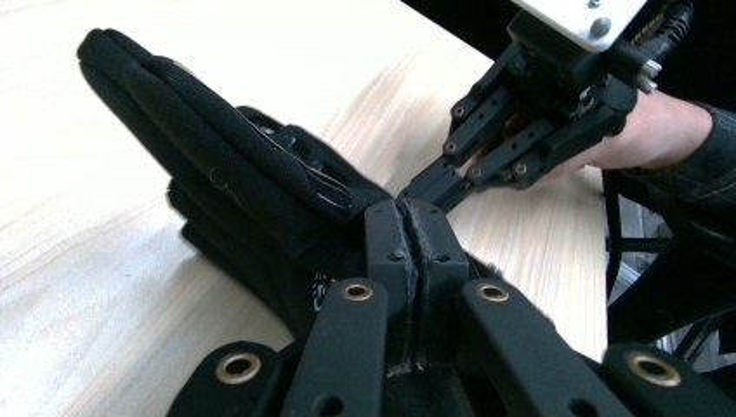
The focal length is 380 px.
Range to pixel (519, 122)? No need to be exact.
Roughly 0.22m.
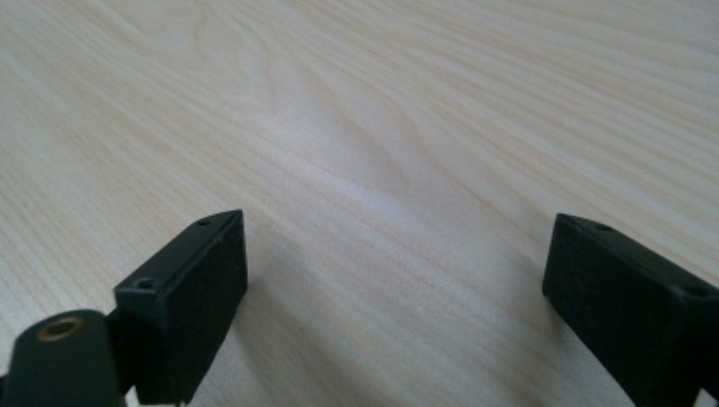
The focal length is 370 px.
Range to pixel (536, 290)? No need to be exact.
Roughly 0.10m.
